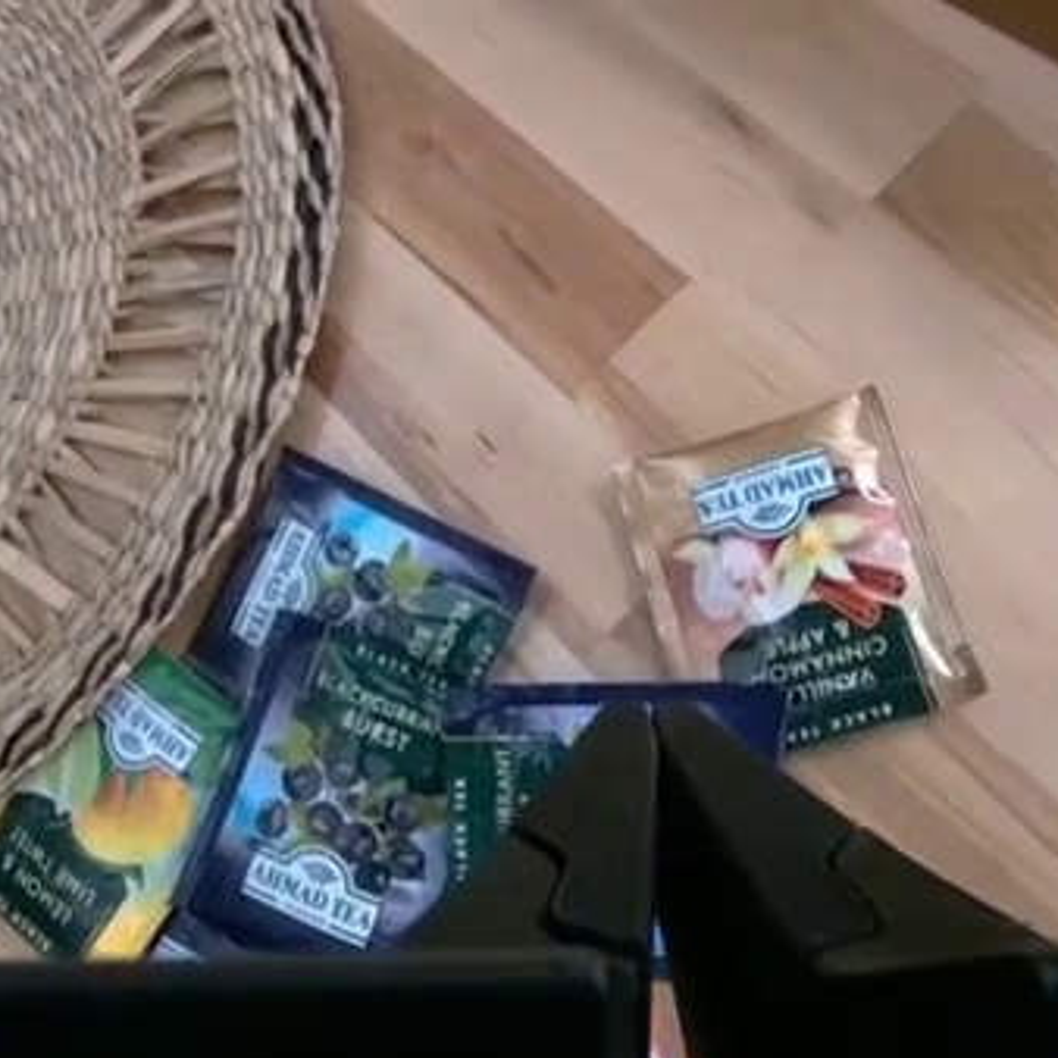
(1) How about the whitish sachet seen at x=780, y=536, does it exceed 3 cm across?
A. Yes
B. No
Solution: A. Yes
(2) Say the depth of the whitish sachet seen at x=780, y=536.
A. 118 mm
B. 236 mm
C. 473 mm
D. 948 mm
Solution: B. 236 mm
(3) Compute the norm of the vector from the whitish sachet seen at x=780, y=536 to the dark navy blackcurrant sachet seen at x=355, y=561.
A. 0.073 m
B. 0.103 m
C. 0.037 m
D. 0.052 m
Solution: B. 0.103 m
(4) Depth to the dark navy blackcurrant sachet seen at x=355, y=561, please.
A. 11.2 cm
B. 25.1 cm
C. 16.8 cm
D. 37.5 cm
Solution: B. 25.1 cm
